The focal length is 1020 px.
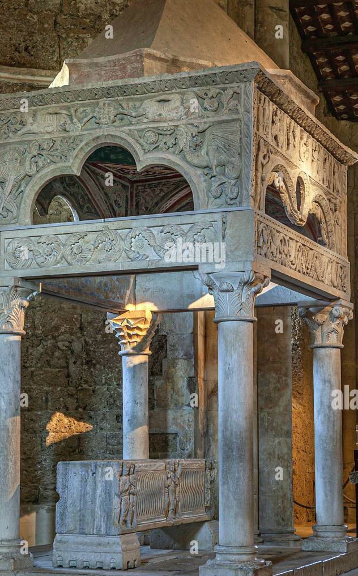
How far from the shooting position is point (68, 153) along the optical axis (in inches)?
281

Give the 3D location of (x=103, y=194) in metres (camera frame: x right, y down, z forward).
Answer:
(-0.66, -0.82, 8.97)

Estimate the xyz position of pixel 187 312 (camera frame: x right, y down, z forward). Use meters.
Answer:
(0.08, 0.25, 10.22)

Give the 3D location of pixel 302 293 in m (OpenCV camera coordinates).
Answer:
(1.00, 0.04, 8.29)

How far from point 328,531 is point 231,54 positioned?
152 inches

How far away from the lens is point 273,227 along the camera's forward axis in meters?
6.98

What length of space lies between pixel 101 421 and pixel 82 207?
3.41 meters

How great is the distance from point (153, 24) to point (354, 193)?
359 inches

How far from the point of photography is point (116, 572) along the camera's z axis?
22.2 ft

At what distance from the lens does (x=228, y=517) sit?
253 inches

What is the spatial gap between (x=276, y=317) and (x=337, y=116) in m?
6.48

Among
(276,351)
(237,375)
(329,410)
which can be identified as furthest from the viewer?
(276,351)

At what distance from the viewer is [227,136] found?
265 inches

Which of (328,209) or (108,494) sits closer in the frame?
(108,494)

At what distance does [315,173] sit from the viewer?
26.5ft

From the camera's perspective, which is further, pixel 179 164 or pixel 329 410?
pixel 329 410

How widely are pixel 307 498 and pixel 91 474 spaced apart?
26.8 feet

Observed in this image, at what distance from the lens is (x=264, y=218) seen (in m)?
6.80

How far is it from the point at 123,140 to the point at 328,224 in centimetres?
224

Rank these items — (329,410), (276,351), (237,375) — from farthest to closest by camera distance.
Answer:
(276,351)
(329,410)
(237,375)

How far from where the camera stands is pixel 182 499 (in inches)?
312

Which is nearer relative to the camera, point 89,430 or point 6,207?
point 6,207

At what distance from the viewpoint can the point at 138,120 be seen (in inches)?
274
